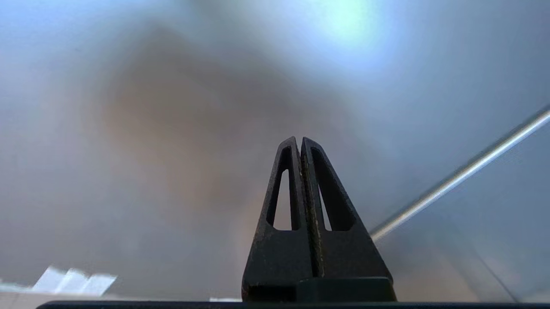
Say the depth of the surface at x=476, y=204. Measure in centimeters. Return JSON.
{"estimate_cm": 30.2}
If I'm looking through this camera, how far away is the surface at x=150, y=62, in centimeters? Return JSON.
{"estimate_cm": 20.0}
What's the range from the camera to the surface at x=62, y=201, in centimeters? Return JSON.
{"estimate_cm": 26.7}
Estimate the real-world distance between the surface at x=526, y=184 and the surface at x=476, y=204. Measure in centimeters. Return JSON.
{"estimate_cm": 5.3}
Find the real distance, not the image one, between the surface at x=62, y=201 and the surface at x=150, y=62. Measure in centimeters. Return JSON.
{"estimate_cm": 17.4}
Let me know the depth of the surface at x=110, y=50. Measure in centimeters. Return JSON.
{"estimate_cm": 19.0}
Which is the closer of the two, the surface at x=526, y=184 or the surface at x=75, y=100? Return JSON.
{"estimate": "surface at x=75, y=100"}
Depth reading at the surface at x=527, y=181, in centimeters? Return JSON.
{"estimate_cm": 28.9}
